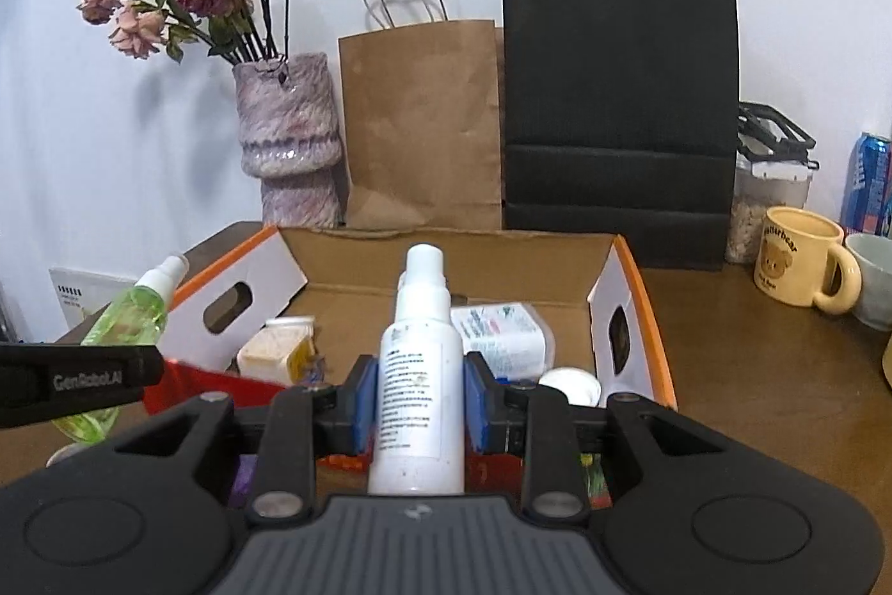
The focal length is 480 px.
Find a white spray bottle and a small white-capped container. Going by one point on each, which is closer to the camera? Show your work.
White spray bottle: at (419, 380), depth: about 12.7 cm
Small white-capped container: at (278, 351), depth: about 31.3 cm
Comparison: 12.7 < 31.3
Answer: white spray bottle
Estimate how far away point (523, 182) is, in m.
0.492
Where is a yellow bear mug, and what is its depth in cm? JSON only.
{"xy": [803, 264], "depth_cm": 35.2}
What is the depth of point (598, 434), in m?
0.087
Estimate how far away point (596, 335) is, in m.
0.352
